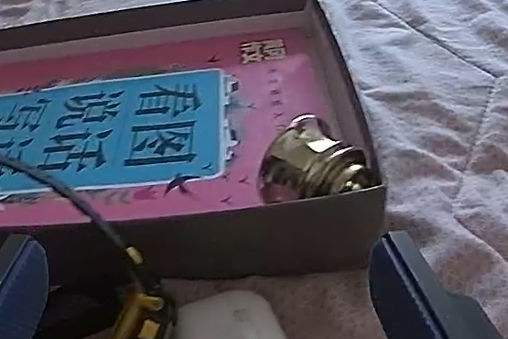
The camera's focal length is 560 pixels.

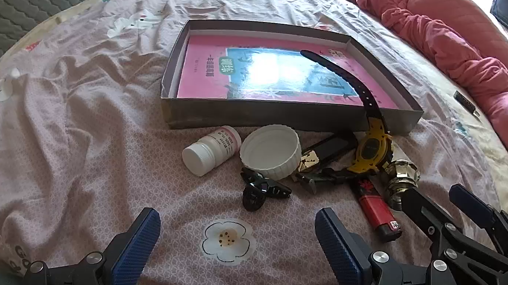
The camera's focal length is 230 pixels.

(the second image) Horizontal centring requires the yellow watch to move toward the left.
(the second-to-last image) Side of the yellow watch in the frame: left.
